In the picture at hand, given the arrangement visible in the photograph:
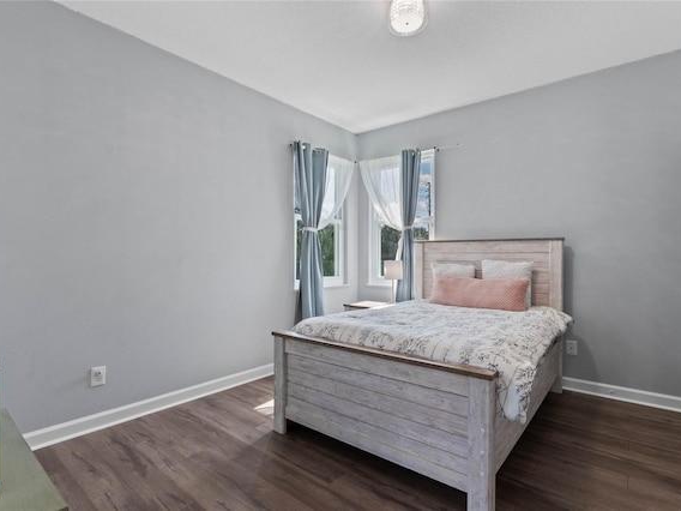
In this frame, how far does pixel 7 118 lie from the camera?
7.27 ft

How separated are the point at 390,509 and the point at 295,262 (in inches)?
103

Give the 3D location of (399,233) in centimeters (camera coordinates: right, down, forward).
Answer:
(69, -26, 442)

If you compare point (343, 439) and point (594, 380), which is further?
point (594, 380)

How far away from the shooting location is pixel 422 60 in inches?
116

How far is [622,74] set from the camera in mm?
2966

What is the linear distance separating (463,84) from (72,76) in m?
2.94

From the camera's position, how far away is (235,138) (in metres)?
3.39

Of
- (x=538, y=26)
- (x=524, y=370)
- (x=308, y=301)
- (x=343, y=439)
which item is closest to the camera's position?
(x=524, y=370)

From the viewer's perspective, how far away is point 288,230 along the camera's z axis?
3876 millimetres

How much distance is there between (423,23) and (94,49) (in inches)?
84.4

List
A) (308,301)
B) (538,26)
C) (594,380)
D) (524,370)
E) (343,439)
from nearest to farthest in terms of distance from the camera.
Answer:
(524,370) < (343,439) < (538,26) < (594,380) < (308,301)

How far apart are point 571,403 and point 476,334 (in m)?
1.49

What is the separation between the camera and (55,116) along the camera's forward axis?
2.39 metres

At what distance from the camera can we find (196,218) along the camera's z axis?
310 cm

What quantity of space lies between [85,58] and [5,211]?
1.10 metres

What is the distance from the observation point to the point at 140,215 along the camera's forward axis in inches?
109

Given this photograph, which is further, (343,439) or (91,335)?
(91,335)

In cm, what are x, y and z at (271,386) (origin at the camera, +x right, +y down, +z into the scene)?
(-59, 113, 331)

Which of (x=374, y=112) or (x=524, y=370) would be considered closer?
(x=524, y=370)

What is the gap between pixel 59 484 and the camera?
6.29ft

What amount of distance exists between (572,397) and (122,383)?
3373 mm

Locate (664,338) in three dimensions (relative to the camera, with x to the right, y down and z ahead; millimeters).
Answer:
(2433, 625, 2790)
